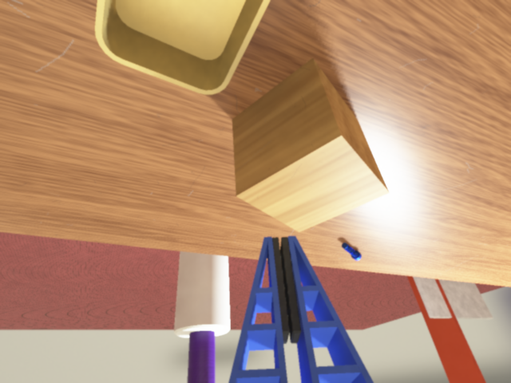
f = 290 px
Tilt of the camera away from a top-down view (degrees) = 54 deg
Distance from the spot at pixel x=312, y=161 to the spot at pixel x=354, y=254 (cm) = 20.8 cm
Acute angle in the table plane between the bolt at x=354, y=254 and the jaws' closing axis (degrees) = 55 deg
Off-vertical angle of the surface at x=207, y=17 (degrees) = 90 deg
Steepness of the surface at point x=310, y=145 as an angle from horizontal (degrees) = 90 deg
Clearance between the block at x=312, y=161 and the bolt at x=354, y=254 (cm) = 13.3 cm
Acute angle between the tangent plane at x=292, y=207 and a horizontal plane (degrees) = 0 deg
